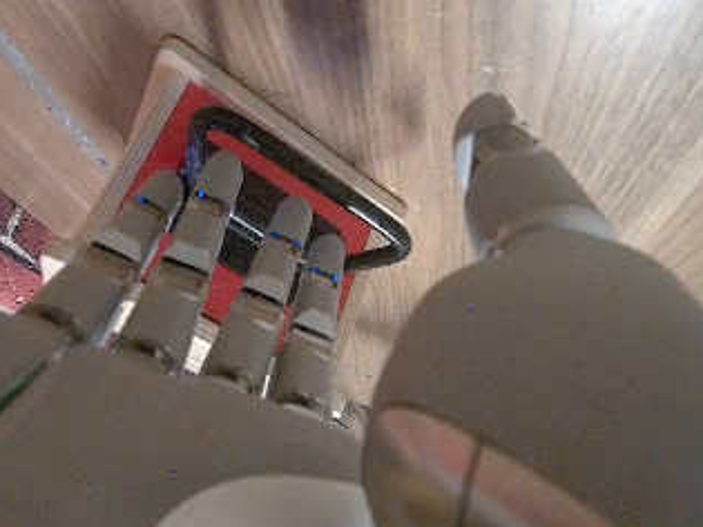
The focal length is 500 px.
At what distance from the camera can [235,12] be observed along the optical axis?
0.20 meters

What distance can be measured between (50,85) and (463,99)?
10.38 inches

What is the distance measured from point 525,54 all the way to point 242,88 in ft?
0.41

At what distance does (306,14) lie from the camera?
185mm

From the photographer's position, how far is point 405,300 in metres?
0.39

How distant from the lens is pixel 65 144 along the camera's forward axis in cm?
37.3

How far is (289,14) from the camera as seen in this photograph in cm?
18.8

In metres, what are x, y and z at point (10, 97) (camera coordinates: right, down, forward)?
(-0.251, -0.113, 0.334)

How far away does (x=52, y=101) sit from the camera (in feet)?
1.04

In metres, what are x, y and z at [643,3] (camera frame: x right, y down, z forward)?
(0.079, -0.066, 0.146)

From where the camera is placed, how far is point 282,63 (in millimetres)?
211

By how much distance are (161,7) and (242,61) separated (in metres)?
0.04

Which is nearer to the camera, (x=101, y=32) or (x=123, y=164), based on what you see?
(x=123, y=164)

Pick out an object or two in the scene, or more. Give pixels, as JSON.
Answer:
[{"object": "dark wire handle", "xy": [331, 181]}]

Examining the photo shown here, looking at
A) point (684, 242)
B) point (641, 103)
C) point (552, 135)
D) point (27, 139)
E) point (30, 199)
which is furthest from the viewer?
point (30, 199)

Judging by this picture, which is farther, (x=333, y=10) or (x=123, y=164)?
(x=123, y=164)

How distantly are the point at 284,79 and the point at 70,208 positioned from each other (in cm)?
41.6

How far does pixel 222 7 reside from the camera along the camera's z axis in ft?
0.64
